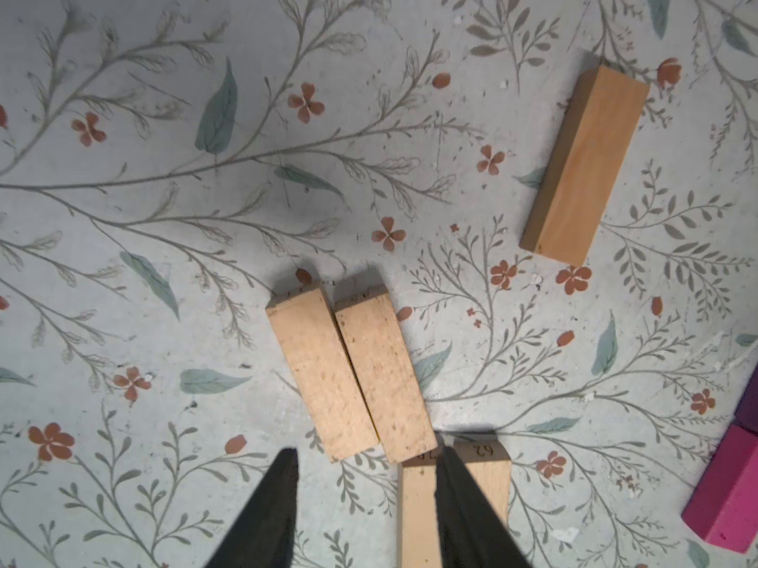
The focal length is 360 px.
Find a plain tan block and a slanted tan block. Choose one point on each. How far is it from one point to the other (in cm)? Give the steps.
Plain tan block: pixel (305, 328), depth ≈ 15.0 cm
Slanted tan block: pixel (602, 117), depth ≈ 14.8 cm
Difference in the image plane ≈ 14.7 cm
Depth difference = 15.0 - 14.8 = 0.2 cm
Straight-line distance = sqrt(difference in the image plane^2 + depth difference^2) = sqrt(14.7^2 + 0.2^2) = 14.7 cm
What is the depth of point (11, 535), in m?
0.17
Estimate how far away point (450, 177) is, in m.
0.16
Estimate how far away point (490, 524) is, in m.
0.07
